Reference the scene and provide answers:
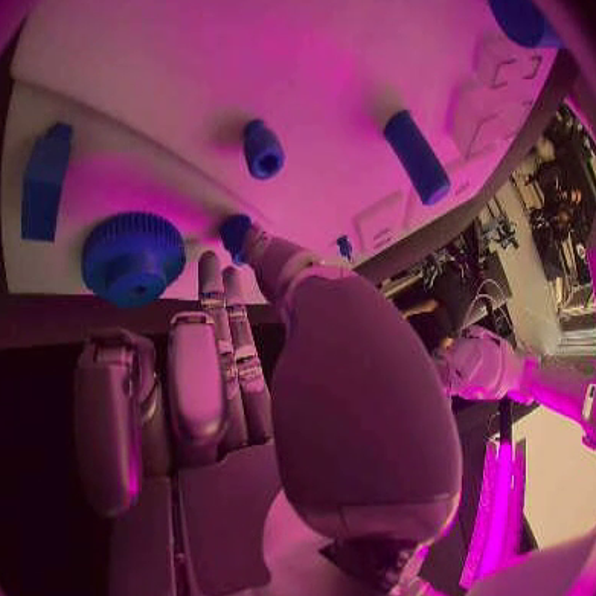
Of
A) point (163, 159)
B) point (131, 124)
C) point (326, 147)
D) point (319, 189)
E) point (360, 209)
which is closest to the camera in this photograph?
point (131, 124)

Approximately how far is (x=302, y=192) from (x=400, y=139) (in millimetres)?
61

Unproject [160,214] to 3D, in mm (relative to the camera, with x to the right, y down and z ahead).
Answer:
(-70, -37, 89)

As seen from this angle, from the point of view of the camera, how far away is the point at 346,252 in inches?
8.68

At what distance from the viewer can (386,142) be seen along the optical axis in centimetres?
10.0

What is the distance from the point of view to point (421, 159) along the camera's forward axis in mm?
78

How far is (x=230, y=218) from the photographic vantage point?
0.119m

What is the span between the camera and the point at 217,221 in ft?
0.381

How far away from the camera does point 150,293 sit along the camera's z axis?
10.4 cm

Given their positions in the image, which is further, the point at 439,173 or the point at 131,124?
the point at 439,173

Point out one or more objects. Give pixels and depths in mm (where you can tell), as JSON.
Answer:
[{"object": "small blue peg", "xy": [264, 147], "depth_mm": 60}, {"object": "blue block", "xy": [44, 182]}, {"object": "longer blue cylinder", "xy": [416, 157], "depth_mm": 79}, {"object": "blue knurled wheel", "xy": [133, 256], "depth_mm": 82}]

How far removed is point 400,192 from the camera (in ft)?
0.569

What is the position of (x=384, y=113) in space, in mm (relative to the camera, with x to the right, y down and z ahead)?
(42, -70, 79)

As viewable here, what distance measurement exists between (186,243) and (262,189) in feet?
0.191

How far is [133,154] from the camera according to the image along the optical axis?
56 millimetres

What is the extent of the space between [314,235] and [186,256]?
0.113m

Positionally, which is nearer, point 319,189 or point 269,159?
point 269,159
